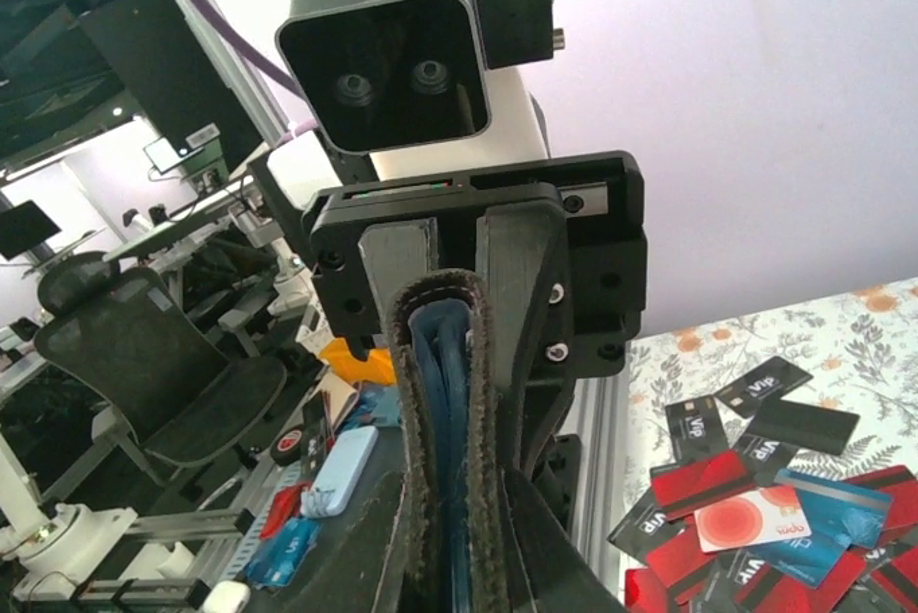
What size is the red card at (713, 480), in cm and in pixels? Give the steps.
Actual size ≈ 8.8 cm
Endpoints: (656, 501), (746, 469)
Size in the image = √((746 - 656)² + (501 - 469)²) = 96 px
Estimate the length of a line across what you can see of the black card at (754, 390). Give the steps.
Actual size ≈ 8.4 cm
Endpoints: (729, 406), (795, 365)
Size in the image = √((795 - 729)² + (406 - 365)²) = 78 px
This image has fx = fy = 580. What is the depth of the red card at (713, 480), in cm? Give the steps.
Depth = focal length × actual size / size in the image = 580 × 8.8 / 96 = 53.2 cm
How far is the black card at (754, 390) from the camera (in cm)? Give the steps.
Depth = focal length × actual size / size in the image = 580 × 8.4 / 78 = 62.5 cm
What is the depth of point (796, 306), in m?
0.686
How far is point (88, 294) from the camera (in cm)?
214.1
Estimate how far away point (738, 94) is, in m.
0.615
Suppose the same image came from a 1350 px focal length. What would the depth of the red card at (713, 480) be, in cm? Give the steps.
Depth = focal length × actual size / size in the image = 1350 × 8.8 / 96 = 123.8 cm
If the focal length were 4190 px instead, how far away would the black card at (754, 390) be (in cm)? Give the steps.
Depth = focal length × actual size / size in the image = 4190 × 8.4 / 78 = 451.2 cm
